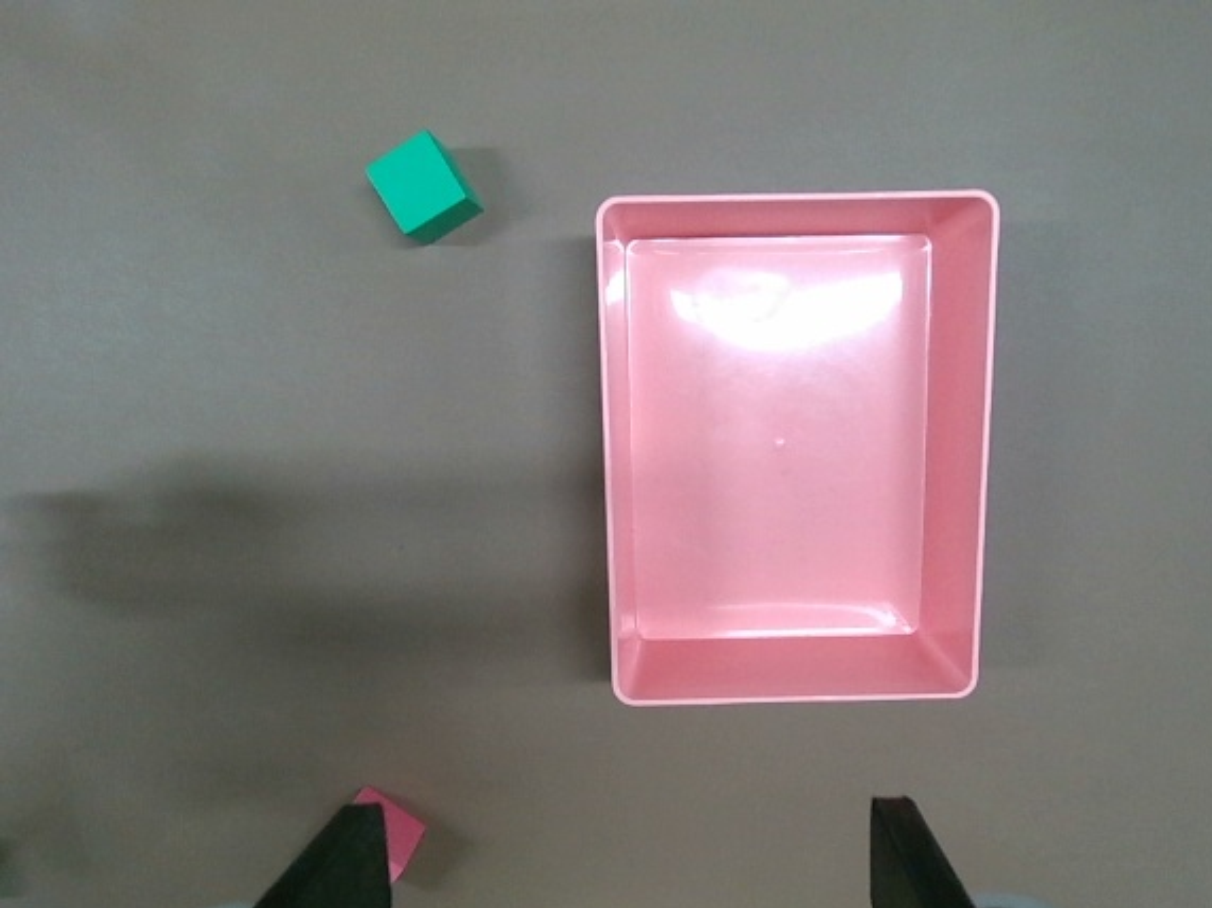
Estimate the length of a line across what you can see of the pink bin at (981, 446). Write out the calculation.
Physical span ≈ 32.5 cm
Edge pixels: (797, 197), (806, 702)
Apparent span = √((806 − 797)² + (702 − 197)²) = 505 px
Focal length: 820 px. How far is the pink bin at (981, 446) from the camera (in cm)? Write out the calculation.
Depth = focal length × physical span / apparent span = 820 × 32.5 / 505 = 52.8 cm
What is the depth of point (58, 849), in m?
0.674
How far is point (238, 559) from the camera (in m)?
0.626
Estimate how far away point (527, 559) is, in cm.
62.7
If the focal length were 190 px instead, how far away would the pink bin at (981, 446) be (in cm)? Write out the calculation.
Depth = focal length × physical span / apparent span = 190 × 32.5 / 505 = 12.2 cm
